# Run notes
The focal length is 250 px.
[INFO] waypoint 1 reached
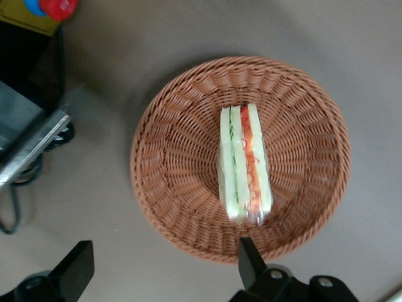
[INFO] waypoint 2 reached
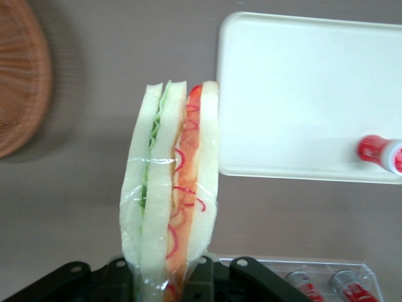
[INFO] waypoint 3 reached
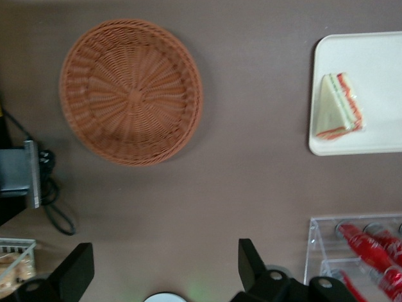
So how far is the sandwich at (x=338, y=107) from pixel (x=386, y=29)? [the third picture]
20.8 centimetres

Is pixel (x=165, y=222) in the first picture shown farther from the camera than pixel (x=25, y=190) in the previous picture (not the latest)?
no

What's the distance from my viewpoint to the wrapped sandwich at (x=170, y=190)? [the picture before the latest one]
11.9 centimetres

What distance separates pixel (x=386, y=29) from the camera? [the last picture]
53.0 centimetres

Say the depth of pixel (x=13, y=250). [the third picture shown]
65.0 centimetres

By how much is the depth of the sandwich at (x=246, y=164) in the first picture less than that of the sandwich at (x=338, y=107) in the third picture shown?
21.1 centimetres

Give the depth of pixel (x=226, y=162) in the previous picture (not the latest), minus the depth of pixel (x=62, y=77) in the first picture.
8.7 centimetres

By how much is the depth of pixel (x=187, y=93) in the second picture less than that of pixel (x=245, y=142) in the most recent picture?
20.6 centimetres

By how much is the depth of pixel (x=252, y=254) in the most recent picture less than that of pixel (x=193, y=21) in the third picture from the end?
21.2 centimetres

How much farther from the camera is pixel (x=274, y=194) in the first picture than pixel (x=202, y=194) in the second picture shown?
25.8 centimetres

